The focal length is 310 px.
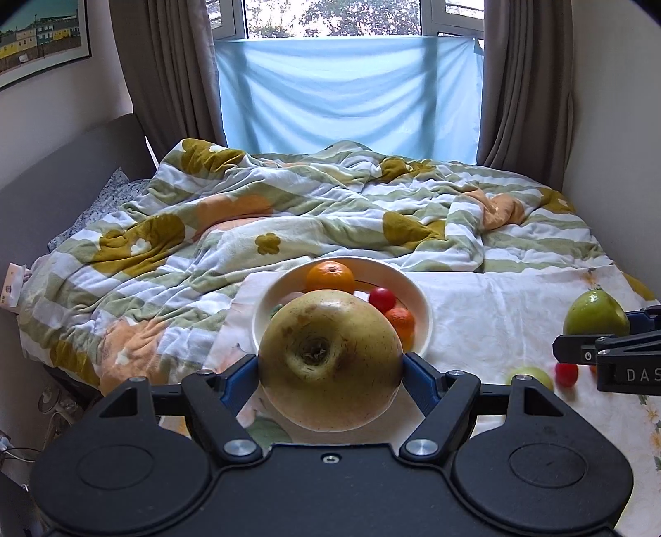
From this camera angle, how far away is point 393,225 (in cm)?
75.0

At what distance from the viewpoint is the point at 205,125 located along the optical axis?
4.036 feet

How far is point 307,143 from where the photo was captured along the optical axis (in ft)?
4.67

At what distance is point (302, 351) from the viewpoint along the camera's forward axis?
0.397 feet

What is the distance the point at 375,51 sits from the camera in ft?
3.54

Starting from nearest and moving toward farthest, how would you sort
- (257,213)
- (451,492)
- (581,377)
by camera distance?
(451,492) < (581,377) < (257,213)

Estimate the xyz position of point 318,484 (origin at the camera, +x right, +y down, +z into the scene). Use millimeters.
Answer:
(-2, 38, 51)

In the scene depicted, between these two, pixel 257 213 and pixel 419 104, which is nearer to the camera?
pixel 257 213

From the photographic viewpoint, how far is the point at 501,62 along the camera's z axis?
0.88 m

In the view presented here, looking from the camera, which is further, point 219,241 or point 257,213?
point 257,213

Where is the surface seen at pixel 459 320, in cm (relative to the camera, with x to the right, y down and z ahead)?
(15.3, 3.7, 34.3)

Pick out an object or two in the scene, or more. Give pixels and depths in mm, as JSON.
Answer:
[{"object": "cream bowl", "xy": [422, 305], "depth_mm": 326}, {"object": "red tomato", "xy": [566, 374], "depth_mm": 252}, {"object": "large yellow pear-like fruit", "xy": [331, 359], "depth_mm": 117}]

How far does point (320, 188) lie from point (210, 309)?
509 mm

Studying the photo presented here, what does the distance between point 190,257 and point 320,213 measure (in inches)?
15.51

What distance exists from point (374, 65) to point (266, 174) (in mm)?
828

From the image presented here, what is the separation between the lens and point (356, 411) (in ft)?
0.38

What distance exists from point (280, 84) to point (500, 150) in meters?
1.08

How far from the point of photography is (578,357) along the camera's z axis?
146mm
